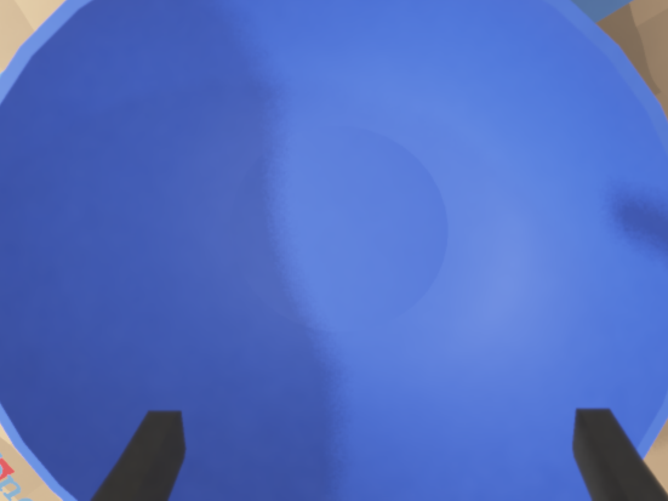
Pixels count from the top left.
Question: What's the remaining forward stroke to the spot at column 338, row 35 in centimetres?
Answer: ~9.2 centimetres.

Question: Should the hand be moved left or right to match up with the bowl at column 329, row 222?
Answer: Left.

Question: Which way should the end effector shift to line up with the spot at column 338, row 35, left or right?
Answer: Left.

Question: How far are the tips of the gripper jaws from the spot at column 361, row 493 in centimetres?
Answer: ~10.7 centimetres.

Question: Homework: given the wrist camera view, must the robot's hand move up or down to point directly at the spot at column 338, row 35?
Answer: Up.

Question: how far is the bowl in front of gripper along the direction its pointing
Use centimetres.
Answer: ~10.5 centimetres.

